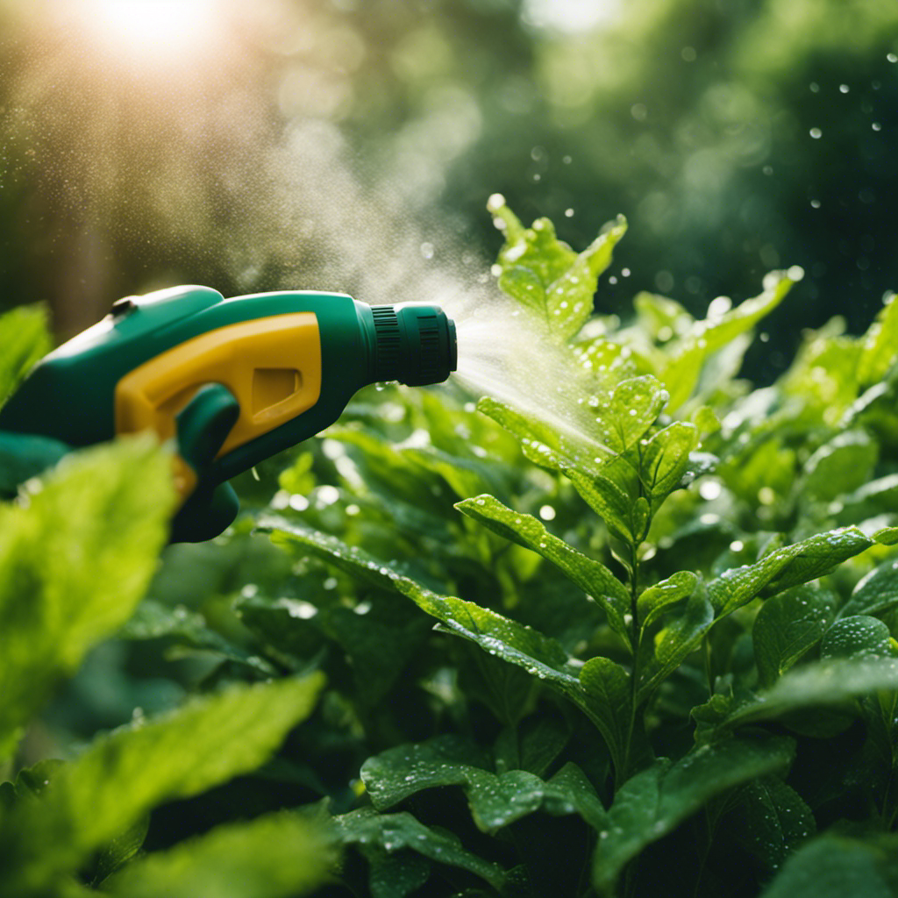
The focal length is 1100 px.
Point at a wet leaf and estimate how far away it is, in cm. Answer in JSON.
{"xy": [556, 555], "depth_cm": 51.0}
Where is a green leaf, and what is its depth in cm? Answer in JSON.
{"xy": [444, 608], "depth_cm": 50.8}
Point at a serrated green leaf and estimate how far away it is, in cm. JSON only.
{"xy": [476, 784], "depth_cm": 49.6}
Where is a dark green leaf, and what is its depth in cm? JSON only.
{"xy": [679, 795], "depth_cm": 44.1}
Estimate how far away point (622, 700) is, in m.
0.509
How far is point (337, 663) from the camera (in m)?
0.661
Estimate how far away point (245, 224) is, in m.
0.739
